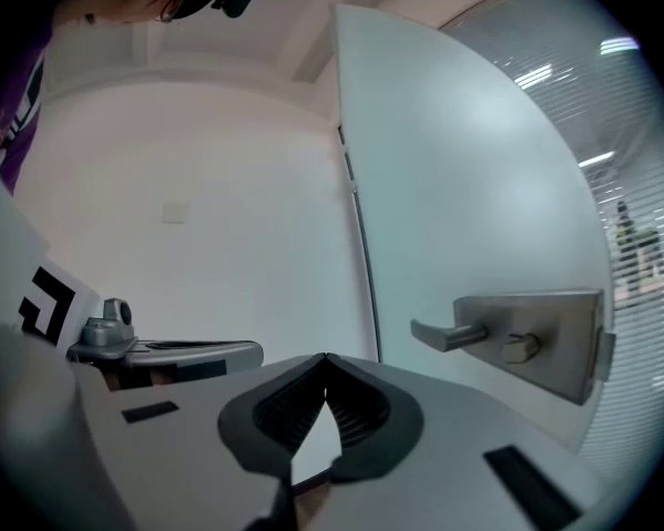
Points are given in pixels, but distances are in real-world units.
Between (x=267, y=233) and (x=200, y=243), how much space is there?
0.866ft

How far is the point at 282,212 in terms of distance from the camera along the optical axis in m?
0.723

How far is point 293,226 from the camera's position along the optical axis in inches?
29.43

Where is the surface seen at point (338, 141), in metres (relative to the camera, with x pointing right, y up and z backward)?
(0.052, 0.925, -1.085)

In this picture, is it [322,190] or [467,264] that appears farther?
[322,190]

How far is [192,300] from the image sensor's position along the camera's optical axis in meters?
0.449

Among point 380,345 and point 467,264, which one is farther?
point 380,345

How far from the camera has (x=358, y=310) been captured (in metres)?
0.873

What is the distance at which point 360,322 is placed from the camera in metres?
0.868

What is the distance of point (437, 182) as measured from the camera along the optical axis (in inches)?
24.17

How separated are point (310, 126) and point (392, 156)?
0.611m

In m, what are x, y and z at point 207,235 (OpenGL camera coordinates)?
(-0.446, 0.111, -0.515)

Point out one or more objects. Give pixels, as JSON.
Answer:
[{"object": "handle", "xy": [450, 337]}]

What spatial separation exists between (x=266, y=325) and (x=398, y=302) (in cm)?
60.9

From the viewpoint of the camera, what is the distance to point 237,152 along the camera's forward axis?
2.053 feet

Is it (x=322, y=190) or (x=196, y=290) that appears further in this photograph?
(x=322, y=190)

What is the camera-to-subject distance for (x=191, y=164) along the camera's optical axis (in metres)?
0.498

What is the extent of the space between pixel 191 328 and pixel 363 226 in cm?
95.1
